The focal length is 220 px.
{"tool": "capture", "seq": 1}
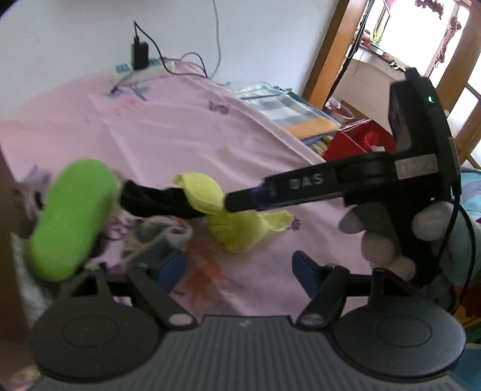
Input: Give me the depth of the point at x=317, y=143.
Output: 622 mm
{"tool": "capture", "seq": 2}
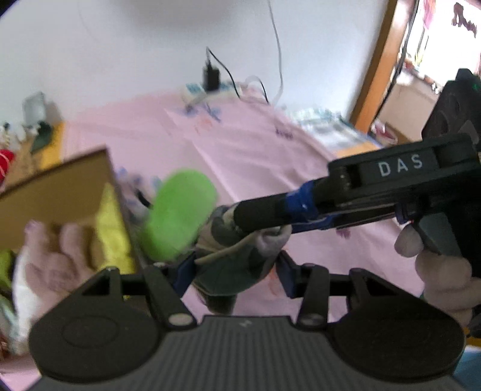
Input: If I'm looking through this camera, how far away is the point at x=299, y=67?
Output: 831 mm
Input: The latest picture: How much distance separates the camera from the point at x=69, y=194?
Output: 239 mm
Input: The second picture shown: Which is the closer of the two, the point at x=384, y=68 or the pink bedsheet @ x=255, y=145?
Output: the pink bedsheet @ x=255, y=145
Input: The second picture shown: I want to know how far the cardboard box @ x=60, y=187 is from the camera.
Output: 222 mm
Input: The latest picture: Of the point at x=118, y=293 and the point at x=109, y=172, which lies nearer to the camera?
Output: the point at x=118, y=293
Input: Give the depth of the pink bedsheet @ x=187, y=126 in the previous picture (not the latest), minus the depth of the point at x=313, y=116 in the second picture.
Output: -516 mm
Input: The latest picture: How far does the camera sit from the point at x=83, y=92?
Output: 444 mm
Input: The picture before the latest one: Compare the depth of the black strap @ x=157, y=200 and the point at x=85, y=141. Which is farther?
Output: the point at x=85, y=141
